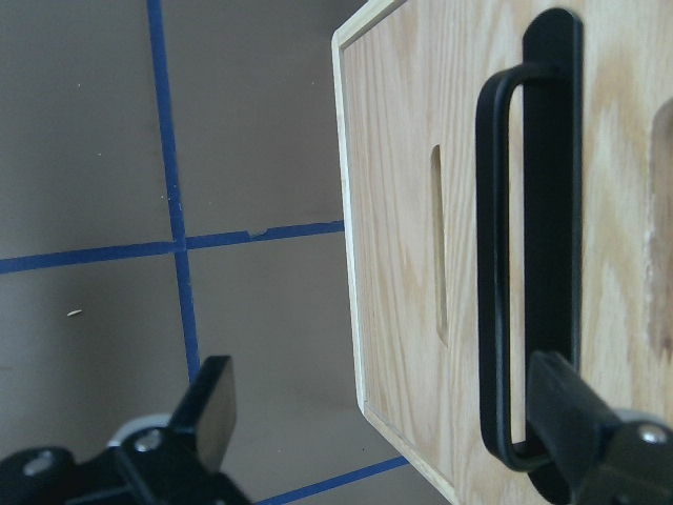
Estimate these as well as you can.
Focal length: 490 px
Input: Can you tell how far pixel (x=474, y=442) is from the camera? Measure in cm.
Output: 27.3 centimeters
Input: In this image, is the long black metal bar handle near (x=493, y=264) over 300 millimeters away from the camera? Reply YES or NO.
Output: NO
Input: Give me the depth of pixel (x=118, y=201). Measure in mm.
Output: 364 millimeters
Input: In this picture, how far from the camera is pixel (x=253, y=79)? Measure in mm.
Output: 391 millimeters
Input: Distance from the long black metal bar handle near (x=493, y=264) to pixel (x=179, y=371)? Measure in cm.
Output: 29.5 centimeters
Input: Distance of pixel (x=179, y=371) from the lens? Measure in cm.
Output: 39.3 centimeters
